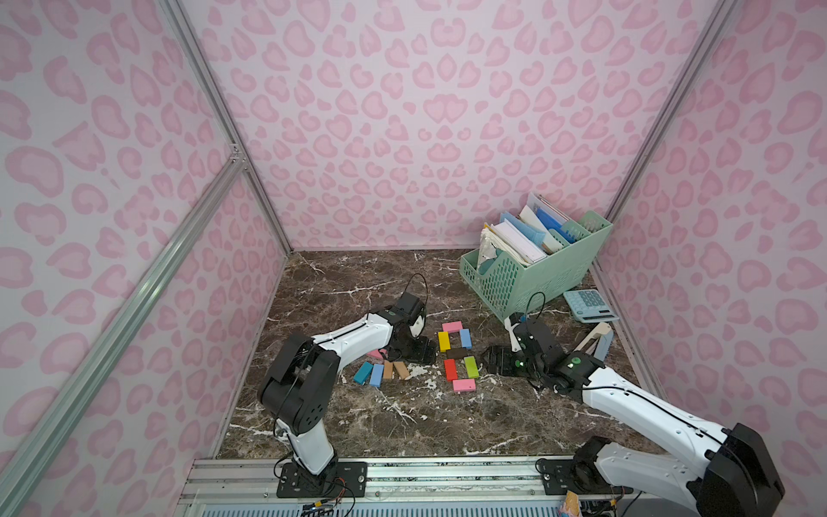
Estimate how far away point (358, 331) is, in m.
0.592
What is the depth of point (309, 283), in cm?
113.9
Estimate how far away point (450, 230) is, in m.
1.225
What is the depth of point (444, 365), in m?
0.920
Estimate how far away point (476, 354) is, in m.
0.958
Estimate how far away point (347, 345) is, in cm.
54.5
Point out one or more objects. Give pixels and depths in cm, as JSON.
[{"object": "yellow block", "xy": [445, 342], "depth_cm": 97.3}, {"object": "red block", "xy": [450, 365], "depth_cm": 92.7}, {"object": "green block", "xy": [473, 371], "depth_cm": 90.8}, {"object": "dark brown block", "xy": [453, 353], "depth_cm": 95.9}, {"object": "white papers stack", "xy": [496, 236], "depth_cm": 89.8}, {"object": "green plastic file basket", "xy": [513, 291], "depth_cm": 89.6}]
